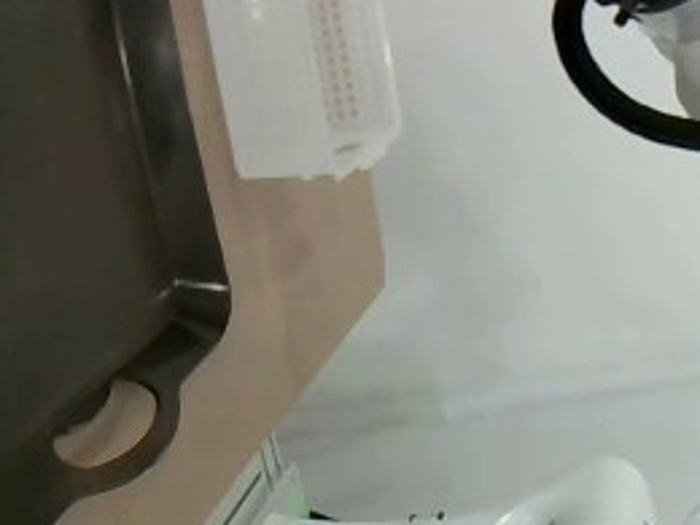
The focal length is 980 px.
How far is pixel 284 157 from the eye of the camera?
67.6cm

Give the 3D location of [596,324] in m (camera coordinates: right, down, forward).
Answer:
(0.443, 0.110, 1.722)

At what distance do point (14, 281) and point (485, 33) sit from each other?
51.94 inches

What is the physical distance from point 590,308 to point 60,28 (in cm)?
138.4

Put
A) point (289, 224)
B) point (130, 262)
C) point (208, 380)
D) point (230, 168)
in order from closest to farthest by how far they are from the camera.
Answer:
1. point (130, 262)
2. point (208, 380)
3. point (230, 168)
4. point (289, 224)

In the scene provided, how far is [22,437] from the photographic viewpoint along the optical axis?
0.405 metres

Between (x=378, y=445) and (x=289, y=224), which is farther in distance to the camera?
(x=378, y=445)

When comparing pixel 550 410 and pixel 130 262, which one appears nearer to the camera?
pixel 130 262

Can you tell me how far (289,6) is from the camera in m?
0.630

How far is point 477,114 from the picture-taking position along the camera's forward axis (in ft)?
5.507

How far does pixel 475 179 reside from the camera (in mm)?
1716

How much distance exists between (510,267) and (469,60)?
0.380m

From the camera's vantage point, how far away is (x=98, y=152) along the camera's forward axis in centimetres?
50.2

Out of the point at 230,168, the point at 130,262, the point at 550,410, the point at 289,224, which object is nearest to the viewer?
the point at 130,262

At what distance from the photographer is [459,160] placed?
5.624 feet

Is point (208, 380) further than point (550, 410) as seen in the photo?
No

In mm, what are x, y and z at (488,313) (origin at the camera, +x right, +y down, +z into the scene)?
(254, 94, 1786)

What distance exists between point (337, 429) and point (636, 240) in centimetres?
69.7

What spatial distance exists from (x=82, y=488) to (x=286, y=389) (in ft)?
1.034

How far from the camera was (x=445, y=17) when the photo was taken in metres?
1.638

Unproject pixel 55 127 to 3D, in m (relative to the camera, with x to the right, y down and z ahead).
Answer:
(-0.146, -0.067, 0.465)

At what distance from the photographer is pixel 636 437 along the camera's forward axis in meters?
1.754

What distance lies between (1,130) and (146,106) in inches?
5.16
